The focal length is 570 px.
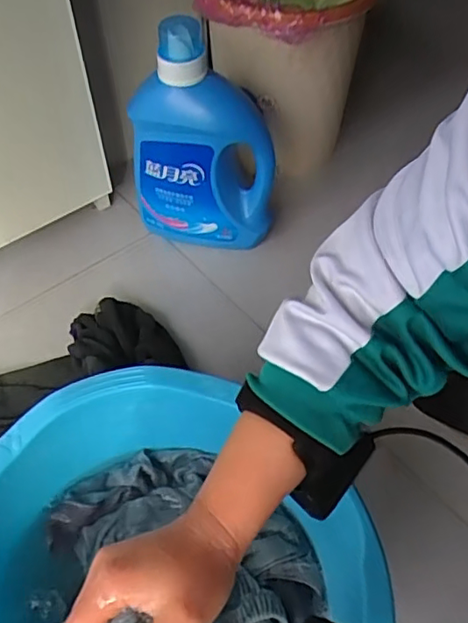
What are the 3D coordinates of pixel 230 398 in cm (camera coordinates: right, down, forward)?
(-0.3, 8.3, 54.5)

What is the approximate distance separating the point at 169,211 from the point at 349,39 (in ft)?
1.129

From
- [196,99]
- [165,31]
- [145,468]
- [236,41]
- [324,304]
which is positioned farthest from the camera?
[236,41]

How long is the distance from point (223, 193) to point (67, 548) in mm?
488

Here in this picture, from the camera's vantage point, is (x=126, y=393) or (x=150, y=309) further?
(x=150, y=309)

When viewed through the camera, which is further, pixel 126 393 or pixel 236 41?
pixel 236 41

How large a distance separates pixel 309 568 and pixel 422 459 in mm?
180

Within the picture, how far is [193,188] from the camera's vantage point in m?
0.785

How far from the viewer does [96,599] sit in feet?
1.050

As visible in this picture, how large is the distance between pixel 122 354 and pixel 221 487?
0.380 m

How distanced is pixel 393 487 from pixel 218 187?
0.438 meters

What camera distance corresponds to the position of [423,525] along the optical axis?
1.956 ft

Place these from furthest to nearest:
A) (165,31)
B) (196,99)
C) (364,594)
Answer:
(196,99)
(165,31)
(364,594)

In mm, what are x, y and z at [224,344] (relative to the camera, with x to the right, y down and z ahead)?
(-13, 46, 792)

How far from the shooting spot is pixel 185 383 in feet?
1.788

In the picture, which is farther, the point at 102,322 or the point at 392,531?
the point at 102,322

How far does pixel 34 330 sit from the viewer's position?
77.9 cm

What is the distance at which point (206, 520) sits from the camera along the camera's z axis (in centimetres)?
35.9

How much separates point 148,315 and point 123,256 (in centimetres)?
12.5

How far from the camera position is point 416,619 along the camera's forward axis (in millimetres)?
552

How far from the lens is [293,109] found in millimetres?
831

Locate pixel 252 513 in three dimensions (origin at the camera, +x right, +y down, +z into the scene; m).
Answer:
(0.012, 0.129, 0.361)

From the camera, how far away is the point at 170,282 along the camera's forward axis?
2.747ft
